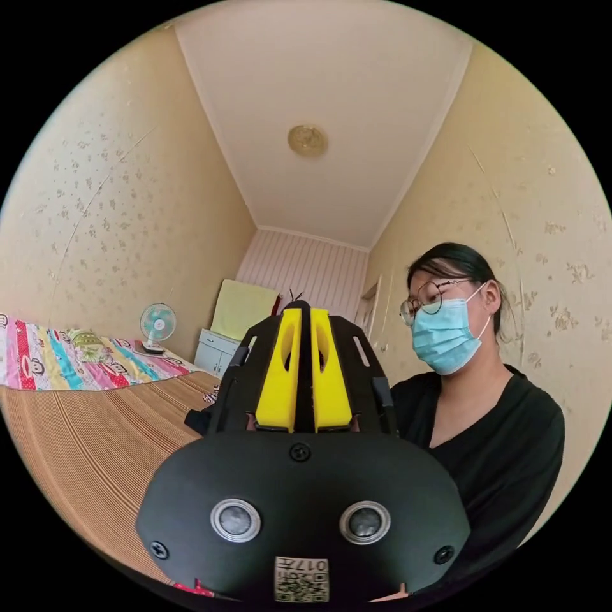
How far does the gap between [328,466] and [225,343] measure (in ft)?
10.34

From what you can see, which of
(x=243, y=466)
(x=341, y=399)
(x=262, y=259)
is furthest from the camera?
(x=262, y=259)

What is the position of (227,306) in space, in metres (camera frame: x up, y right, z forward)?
(0.143, -1.494, 3.090)

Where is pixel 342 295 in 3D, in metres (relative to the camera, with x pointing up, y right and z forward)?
(0.378, 0.672, 3.608)

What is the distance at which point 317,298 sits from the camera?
3.57 metres

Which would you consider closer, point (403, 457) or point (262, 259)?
point (403, 457)

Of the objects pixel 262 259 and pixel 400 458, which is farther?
pixel 262 259

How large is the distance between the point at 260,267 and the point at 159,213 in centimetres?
232.3

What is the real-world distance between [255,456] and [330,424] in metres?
0.03

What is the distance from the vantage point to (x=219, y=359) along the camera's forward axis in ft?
9.11

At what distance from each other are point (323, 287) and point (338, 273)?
1.451ft

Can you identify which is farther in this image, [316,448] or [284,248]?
[284,248]

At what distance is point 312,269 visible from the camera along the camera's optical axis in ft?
12.01

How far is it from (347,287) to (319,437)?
12.187ft

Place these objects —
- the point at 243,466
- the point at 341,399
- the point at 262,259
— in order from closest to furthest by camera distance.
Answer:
the point at 243,466 → the point at 341,399 → the point at 262,259

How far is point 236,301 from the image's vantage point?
3.11 m

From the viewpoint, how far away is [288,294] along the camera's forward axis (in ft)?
11.65

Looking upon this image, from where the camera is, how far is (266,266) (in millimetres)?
3636

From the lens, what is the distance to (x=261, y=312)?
3.11m

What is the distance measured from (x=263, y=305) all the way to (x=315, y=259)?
1488 millimetres

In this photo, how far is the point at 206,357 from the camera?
109.14 inches

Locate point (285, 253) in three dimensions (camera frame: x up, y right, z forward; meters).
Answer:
(1.292, -0.514, 3.703)

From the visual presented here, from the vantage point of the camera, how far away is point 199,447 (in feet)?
0.14
